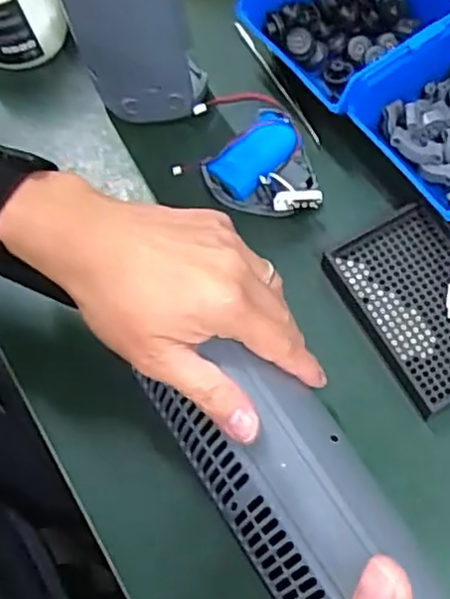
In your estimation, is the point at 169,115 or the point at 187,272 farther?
the point at 169,115

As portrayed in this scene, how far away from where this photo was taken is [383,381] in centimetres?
43.7

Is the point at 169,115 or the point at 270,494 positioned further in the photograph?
the point at 169,115

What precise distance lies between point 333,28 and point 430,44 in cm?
9.3

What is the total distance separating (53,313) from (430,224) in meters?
0.277

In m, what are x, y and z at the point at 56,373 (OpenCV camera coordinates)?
(-0.117, 0.054, 0.485)

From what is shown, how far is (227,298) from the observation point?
1.152 ft

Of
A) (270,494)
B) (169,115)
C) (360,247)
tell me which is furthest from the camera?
(169,115)

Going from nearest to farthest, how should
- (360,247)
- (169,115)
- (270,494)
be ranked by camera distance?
(270,494) → (360,247) → (169,115)

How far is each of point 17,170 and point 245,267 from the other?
0.413 ft

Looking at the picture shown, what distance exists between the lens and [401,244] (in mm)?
466

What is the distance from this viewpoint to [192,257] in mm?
358

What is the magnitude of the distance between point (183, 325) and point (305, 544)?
0.131 metres

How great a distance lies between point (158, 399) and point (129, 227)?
112mm

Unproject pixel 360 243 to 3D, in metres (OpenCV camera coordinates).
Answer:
(0.098, -0.038, 0.469)

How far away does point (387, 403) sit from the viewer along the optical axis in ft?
1.421

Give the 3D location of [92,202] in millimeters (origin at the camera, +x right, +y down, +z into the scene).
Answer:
(-67, -49, 370)

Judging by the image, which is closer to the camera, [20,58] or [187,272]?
[187,272]

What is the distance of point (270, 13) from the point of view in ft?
1.734

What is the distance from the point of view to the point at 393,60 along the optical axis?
0.468 meters

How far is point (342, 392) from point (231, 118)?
0.244 m

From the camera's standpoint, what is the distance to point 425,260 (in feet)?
1.516

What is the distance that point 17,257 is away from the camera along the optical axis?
1.192ft
